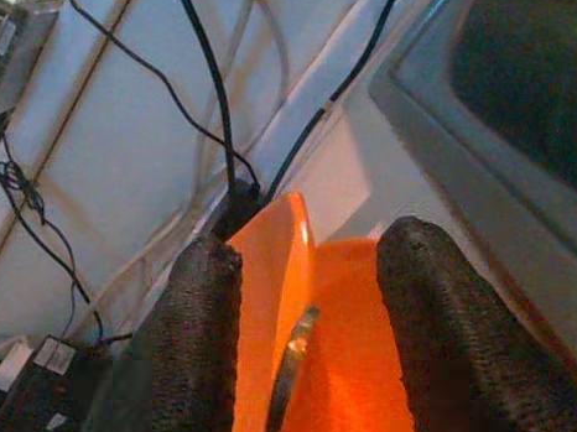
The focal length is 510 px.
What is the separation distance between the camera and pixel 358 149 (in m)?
0.344

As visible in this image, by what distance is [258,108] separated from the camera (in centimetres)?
46.5

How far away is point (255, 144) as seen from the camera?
47.6 centimetres

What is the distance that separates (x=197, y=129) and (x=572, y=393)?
0.410 meters

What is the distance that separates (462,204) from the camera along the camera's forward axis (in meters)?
0.203

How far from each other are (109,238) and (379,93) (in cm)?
31.6

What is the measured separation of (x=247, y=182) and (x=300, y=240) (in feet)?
1.045

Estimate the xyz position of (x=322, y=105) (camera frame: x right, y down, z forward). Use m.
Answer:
(0.031, -0.098, 0.447)

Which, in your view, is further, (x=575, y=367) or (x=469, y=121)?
(x=469, y=121)

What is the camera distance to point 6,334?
57.6 cm

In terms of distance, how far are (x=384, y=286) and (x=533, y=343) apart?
36 millimetres

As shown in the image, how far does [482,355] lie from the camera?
6.5 cm

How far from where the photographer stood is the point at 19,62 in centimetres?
39.4

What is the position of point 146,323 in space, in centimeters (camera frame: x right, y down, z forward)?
(-2.1, 1.6, 7.2)

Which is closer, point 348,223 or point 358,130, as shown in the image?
point 348,223

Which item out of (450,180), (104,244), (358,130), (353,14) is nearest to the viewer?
(450,180)

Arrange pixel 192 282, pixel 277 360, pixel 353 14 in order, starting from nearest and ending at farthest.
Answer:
1. pixel 192 282
2. pixel 277 360
3. pixel 353 14

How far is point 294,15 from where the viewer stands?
0.429 meters

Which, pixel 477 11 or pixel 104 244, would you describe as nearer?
pixel 477 11

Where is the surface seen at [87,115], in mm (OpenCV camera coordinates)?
(-185, -92, 450)

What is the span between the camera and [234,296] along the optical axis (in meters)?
0.084

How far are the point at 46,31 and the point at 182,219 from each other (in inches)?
8.09

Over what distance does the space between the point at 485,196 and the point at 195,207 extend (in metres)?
0.343
